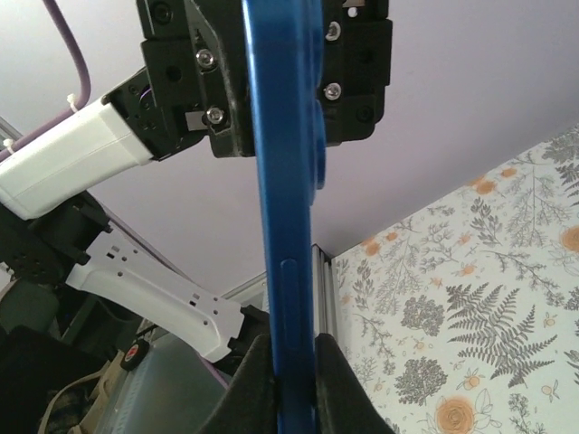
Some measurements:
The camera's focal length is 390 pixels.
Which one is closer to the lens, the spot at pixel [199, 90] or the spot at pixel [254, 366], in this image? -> Pretty sure it's the spot at pixel [254, 366].
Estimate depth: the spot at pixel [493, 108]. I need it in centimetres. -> About 62.1 cm.
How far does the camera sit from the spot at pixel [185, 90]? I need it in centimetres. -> The depth is 16.5 cm.
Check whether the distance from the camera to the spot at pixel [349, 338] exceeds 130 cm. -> No
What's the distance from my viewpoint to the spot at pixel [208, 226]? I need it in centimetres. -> Close to 78.5 cm.
